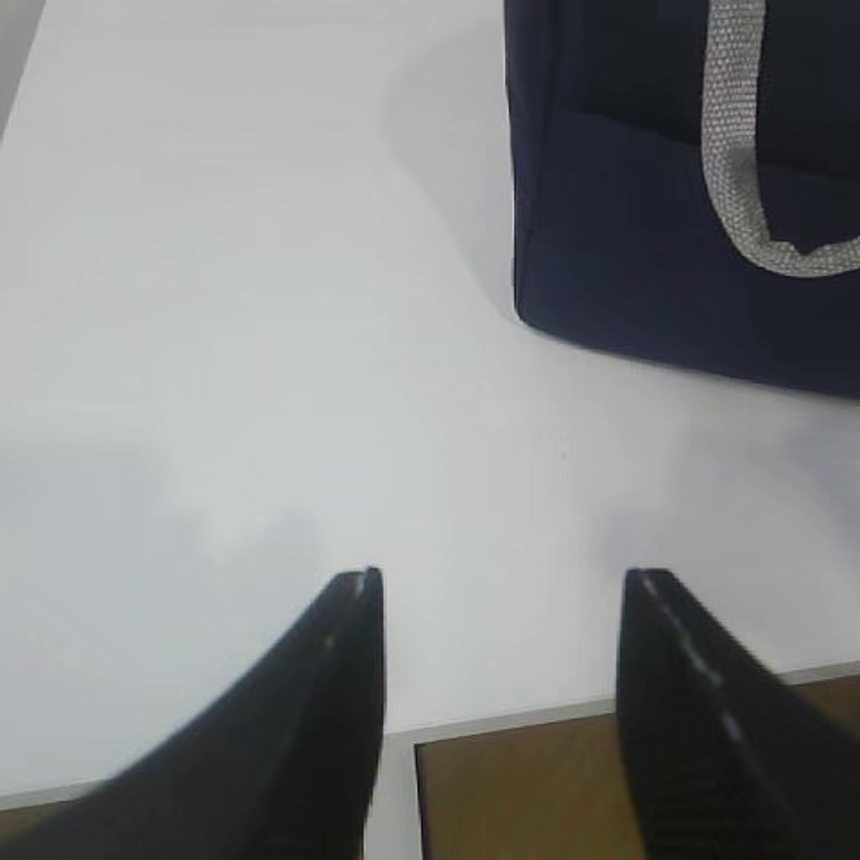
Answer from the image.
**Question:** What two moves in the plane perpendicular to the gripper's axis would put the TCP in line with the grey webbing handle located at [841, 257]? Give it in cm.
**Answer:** right 8.7, then up 2.9

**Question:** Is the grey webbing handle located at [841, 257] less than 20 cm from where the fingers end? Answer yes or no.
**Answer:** yes

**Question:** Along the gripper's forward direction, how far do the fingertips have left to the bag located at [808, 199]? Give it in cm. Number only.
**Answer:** 13.0

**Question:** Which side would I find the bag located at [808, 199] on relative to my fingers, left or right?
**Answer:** right

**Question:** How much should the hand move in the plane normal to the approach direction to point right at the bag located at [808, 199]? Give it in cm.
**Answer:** right 7.9, then up 4.3

